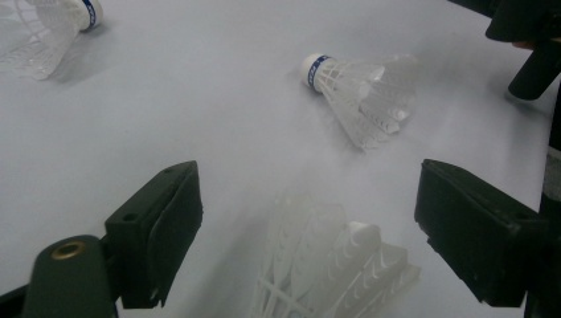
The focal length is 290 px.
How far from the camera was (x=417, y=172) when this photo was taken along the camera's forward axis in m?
0.189

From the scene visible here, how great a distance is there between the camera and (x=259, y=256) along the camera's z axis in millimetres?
140

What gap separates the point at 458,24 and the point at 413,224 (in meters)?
0.295

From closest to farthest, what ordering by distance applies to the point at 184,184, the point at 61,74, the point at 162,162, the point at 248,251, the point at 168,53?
the point at 184,184, the point at 248,251, the point at 162,162, the point at 61,74, the point at 168,53

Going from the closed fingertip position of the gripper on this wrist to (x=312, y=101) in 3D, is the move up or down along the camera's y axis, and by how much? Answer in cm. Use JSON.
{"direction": "up", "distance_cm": 5.1}

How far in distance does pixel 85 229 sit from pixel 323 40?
238 millimetres

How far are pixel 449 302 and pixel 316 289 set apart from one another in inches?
3.64

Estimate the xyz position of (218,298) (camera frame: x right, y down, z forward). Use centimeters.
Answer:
(-2.7, 6.1, 12.6)

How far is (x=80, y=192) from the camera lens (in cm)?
14.5

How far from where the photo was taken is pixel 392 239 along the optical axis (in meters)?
0.157

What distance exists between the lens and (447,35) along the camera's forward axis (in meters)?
0.316

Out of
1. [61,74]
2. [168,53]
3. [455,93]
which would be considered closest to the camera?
[61,74]

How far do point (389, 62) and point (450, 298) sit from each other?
0.416 ft

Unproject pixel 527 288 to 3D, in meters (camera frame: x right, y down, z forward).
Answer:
(0.055, 0.029, 0.064)

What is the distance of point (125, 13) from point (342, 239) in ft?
0.872

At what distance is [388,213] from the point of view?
0.546 feet

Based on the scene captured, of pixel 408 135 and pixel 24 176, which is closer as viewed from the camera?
pixel 24 176

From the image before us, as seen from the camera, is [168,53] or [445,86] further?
[445,86]

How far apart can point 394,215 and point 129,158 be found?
0.156 metres

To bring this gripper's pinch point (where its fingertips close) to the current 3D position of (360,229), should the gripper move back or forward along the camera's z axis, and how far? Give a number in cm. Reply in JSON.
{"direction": "back", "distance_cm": 2.5}

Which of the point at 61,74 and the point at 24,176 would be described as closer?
the point at 24,176

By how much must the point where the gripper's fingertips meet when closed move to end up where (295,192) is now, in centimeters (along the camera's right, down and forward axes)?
(-0.1, 1.2, 5.1)

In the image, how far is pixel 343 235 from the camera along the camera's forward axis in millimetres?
91

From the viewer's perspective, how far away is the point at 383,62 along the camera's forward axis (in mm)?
160

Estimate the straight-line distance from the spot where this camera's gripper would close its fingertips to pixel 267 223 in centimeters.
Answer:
4.9

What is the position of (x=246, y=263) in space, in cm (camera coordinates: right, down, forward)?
(-1.6, 4.9, 13.7)

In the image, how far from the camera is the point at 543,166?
0.698ft
